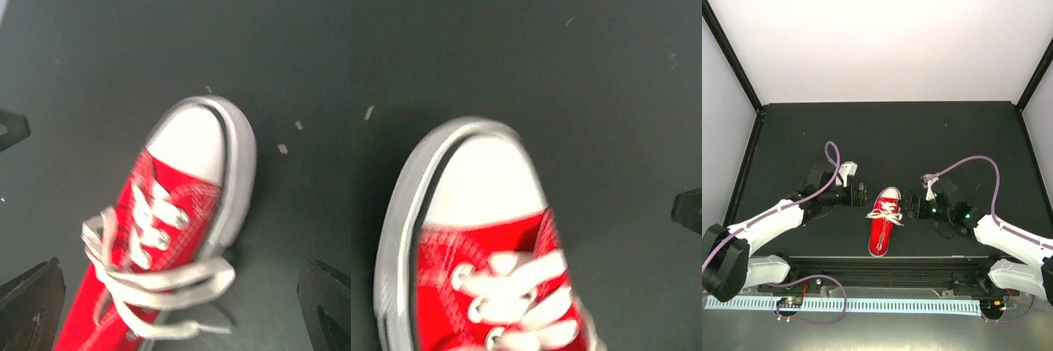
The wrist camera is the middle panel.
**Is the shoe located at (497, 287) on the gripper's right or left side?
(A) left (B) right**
A

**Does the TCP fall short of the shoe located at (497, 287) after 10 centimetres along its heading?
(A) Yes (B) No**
B

